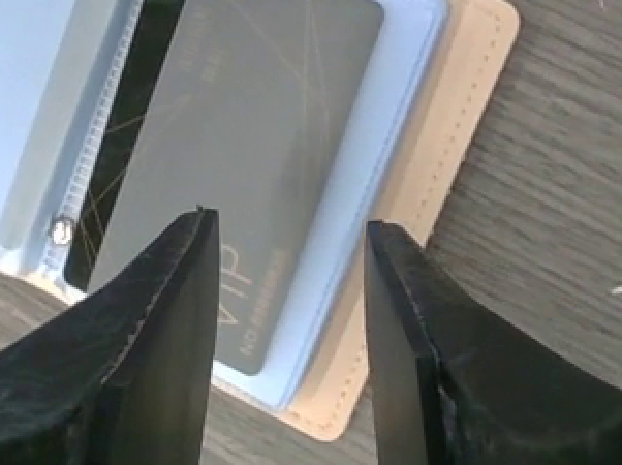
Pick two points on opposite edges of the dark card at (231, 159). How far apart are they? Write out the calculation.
Actual span ≈ 5.1 cm
Opposite edges: (112, 118), (320, 191)
Apparent span = √((320 - 112)² + (191 - 118)²) = 220 px
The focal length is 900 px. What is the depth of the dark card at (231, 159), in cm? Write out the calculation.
Depth = focal length × actual span / apparent span = 900 × 5.1 / 220 = 20.9 cm
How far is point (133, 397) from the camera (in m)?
0.08
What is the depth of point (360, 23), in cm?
19.0
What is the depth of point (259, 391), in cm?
19.9
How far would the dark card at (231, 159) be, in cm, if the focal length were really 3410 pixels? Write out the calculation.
Depth = focal length × actual span / apparent span = 3410 × 5.1 / 220 = 79.0 cm
